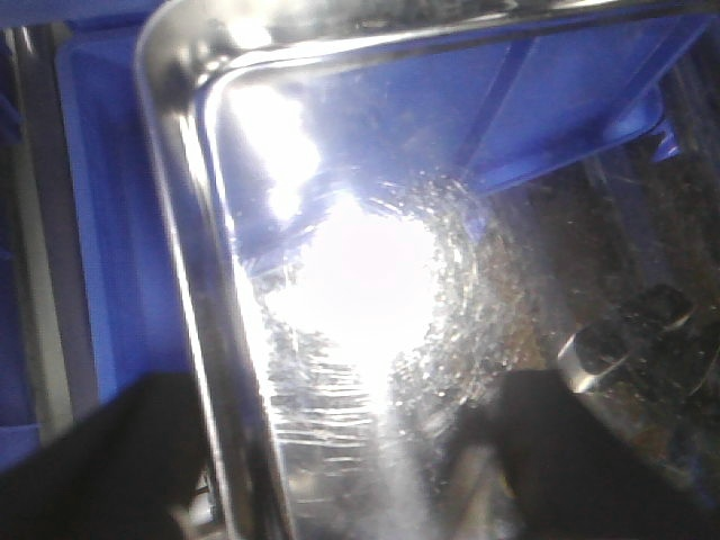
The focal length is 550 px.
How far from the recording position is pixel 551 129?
238mm

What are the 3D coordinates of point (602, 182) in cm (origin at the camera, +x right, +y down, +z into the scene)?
(12.0, -3.0, 26.4)

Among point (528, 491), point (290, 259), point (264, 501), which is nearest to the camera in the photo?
point (528, 491)

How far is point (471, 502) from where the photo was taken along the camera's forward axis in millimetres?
173

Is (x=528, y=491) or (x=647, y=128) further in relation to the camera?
(x=647, y=128)

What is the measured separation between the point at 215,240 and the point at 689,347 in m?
0.213

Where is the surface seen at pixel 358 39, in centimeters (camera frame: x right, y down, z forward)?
(0.3, -5.0, 13.5)

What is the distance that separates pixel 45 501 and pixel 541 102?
0.628ft

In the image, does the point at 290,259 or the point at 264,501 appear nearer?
the point at 264,501

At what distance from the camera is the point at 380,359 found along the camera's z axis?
17.2 cm

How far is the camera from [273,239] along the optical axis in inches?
6.39

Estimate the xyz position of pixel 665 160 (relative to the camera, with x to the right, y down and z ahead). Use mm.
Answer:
(151, -41, 267)

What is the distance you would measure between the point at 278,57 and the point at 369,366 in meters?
0.092

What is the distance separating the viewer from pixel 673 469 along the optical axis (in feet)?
0.759

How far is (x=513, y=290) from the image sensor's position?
22.6cm

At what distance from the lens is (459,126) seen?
19.1 centimetres

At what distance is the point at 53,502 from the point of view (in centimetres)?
7.0

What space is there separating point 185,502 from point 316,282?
3.47 inches

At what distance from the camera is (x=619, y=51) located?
0.634ft

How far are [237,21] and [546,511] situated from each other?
0.111 metres

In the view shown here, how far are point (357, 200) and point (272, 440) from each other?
0.083 meters

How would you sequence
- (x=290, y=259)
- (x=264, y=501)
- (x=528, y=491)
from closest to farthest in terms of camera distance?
(x=528, y=491) → (x=264, y=501) → (x=290, y=259)
